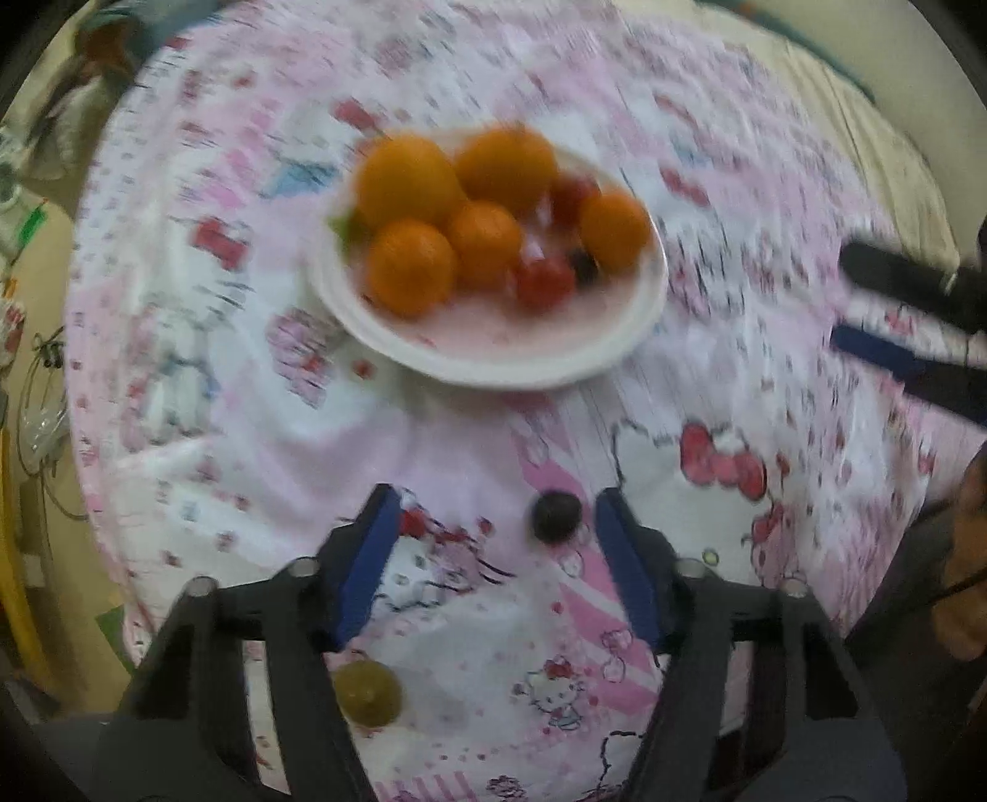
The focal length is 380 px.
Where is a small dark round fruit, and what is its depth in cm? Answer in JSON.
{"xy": [556, 513], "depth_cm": 15.9}
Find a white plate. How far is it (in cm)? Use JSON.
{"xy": [478, 340], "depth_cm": 18.5}
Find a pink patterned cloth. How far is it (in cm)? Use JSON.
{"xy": [231, 421], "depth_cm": 13.9}
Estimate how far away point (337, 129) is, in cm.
21.6
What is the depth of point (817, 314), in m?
0.234
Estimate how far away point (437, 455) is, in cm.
16.5
